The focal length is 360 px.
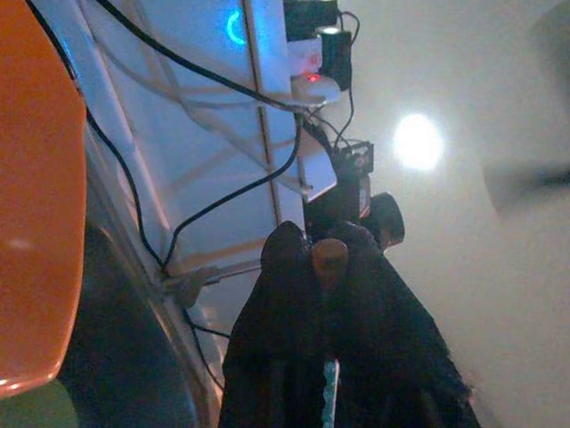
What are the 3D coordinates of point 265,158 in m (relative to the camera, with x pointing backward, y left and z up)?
(-0.479, 0.026, 0.076)

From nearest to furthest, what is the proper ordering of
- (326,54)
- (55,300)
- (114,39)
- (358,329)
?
(358,329)
(55,300)
(114,39)
(326,54)

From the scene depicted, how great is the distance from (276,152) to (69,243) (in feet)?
1.111

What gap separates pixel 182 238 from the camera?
540 mm

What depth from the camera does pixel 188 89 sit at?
404 mm

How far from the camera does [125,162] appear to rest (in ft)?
1.451

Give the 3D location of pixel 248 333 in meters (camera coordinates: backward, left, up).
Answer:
(-0.064, 0.007, -0.021)

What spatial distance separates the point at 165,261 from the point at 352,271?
49.0cm

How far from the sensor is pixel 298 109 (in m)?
0.438

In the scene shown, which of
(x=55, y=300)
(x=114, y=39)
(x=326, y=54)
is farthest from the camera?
(x=326, y=54)

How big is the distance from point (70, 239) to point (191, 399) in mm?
517

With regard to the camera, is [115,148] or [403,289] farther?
[115,148]

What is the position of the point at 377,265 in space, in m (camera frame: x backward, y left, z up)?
(-0.074, -0.019, -0.010)

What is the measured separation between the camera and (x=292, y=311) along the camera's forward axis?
0.066 m

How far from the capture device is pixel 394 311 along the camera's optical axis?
2.55 inches

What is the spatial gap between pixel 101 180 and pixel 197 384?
1.364 feet

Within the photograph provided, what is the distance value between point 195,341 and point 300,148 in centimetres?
41.9

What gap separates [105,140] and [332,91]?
0.274 metres

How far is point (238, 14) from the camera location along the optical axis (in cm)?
36.1

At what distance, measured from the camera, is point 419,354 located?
0.059 metres

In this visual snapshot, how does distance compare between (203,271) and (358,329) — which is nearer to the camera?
(358,329)

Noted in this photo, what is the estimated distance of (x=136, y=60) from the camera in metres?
0.379

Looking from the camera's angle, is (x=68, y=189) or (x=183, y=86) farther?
(x=183, y=86)
